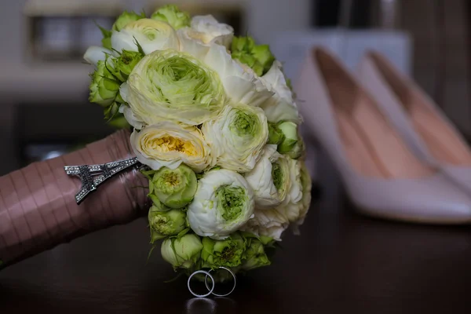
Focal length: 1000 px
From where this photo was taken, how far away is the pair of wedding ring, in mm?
798 mm.
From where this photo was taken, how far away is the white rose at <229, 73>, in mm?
758 mm.
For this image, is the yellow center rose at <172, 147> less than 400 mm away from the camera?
No.
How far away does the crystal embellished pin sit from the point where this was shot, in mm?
776 mm.
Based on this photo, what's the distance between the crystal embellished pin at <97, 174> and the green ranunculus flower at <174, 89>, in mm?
100 mm.
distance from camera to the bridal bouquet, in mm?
744 mm.
